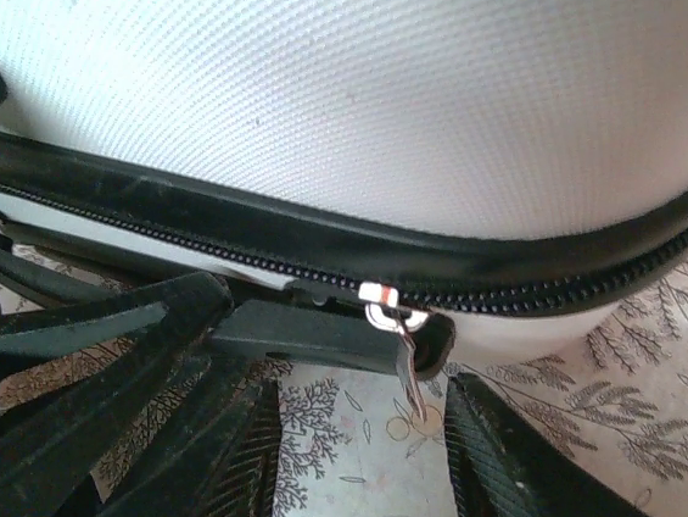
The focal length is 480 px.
How far is the black zipper at (586, 290) from me, looking through this camera, in mm? Tell me briefly. Somewhere near 76 mm.
What lateral correction lines the TCP up with the black zipper at (586, 290), in mm? Tell me briefly. Best guess: 36 mm to the right.
Follow the gripper's pointing line: does it get within 40 mm of the silver zipper slider? (yes/no) Yes.
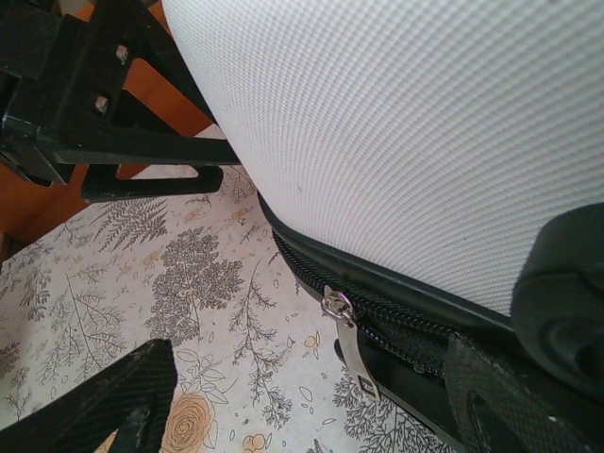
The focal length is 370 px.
How far is the silver zipper slider from me, looking through this camera, in mm? Tell me briefly. Somewhere near 114 mm.
What lateral correction lines the TCP up with the black zipper, in mm? Tell me briefly. Best guess: 19 mm to the right.
Follow the gripper's pointing line: does it get within 20 mm of the silver zipper slider? (yes/no) Yes.
